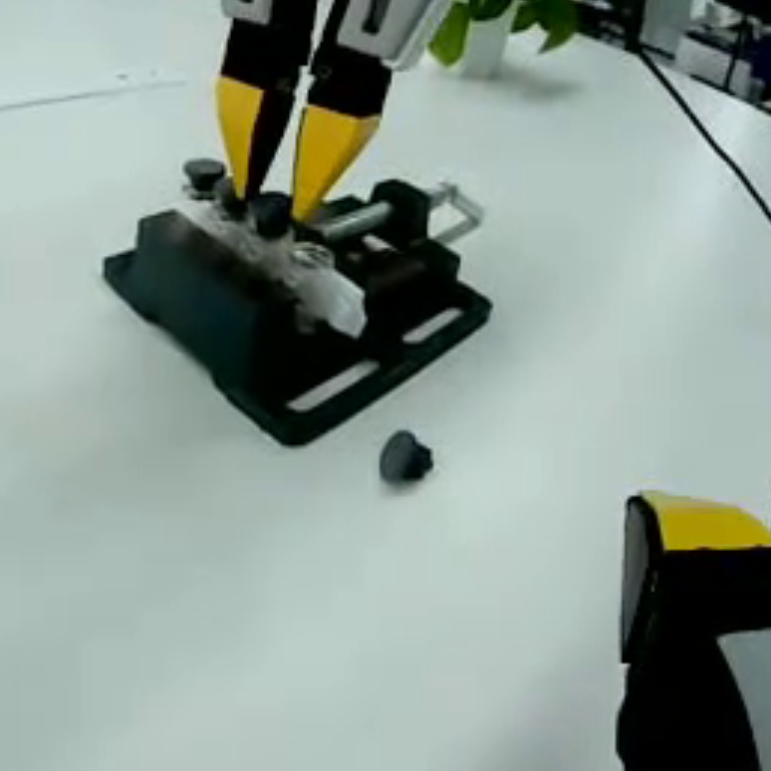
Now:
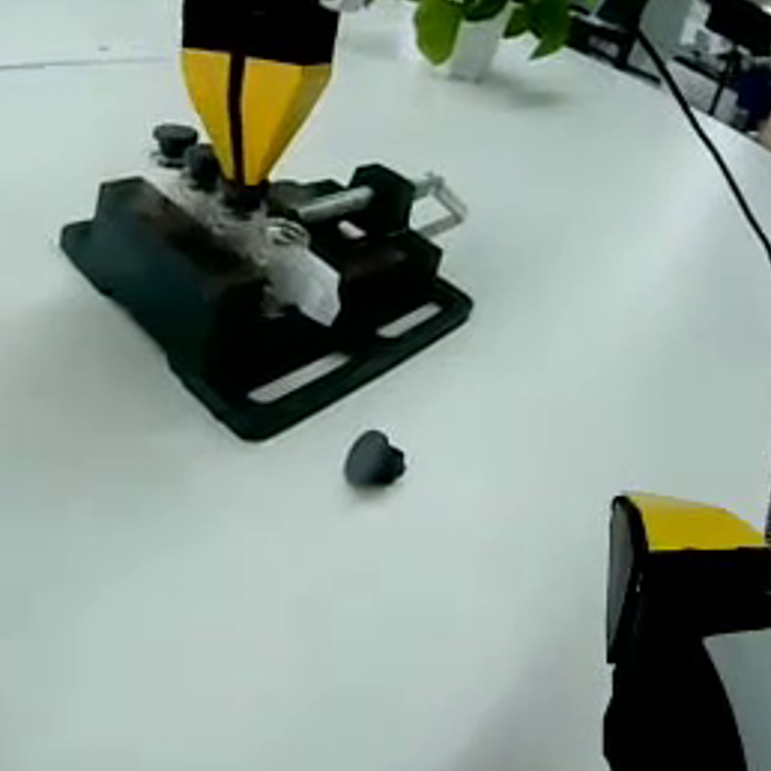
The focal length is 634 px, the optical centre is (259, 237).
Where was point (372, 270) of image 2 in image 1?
[394, 280]
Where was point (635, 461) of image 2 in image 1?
[654, 449]
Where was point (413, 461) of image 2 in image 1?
[441, 458]
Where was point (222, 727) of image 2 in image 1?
[281, 701]
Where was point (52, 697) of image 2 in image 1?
[130, 685]
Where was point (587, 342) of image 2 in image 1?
[602, 333]
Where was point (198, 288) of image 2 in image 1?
[236, 310]
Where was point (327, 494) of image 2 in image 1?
[361, 495]
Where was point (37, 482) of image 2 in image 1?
[103, 497]
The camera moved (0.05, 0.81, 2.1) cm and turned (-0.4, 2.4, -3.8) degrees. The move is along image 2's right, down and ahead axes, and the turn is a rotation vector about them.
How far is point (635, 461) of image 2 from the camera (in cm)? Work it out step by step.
Same point in image 1: (654, 449)
Lens distortion: too large to triangulate
Estimated depth: about 22.2 cm
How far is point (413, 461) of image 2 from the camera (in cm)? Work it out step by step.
Same point in image 1: (441, 458)
Lens distortion: too large to triangulate
Estimated depth: about 20.5 cm
